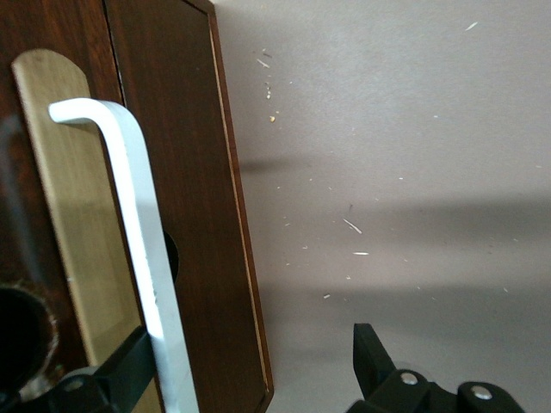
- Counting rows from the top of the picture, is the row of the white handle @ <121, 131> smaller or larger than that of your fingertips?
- Smaller.
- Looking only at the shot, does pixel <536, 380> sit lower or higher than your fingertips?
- Lower.
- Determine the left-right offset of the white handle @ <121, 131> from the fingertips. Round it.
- Left by 5 centimeters.
